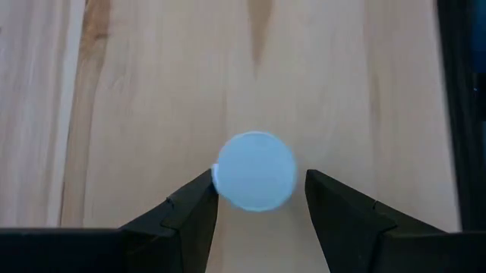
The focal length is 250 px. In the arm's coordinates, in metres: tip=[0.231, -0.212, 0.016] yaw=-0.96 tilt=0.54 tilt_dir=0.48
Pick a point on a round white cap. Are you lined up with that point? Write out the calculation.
Round white cap: pixel (254, 171)
Spot straight below the gripper: (267, 181)
Error right in the picture ≈ -0.010 m
Error up in the picture ≈ 0.002 m
Picture right, in the arm's axes = (cos(yaw), sin(yaw)) = (cos(-0.96), sin(-0.96)) = (0.574, -0.819)
Picture up, in the arm's axes = (-sin(yaw), cos(yaw)) = (0.819, 0.574)
Move = error right × picture right + error up × picture up = -0.010 × (0.574, -0.819) + 0.002 × (0.819, 0.574) = (-0.004, 0.009) m
Target = tip + move = (0.231, -0.212) + (-0.004, 0.009) = (0.227, -0.203) m
Distance to move = √((-0.004)² + 0.009²) = 0.010 m
Lined up (within 0.02 m)? 0.010 < 0.02, so yes
